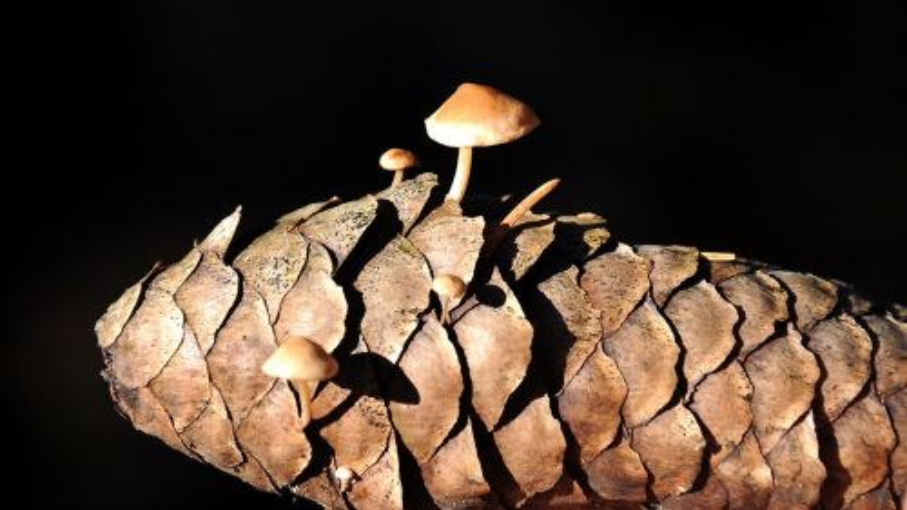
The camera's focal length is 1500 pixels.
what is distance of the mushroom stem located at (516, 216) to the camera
Around 16.3 centimetres.
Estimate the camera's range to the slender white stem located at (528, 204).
Roughly 16.4 centimetres.
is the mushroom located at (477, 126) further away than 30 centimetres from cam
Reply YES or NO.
NO
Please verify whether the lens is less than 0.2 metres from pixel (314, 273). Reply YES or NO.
YES
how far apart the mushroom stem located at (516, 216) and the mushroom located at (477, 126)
Looks like 1.2 centimetres.
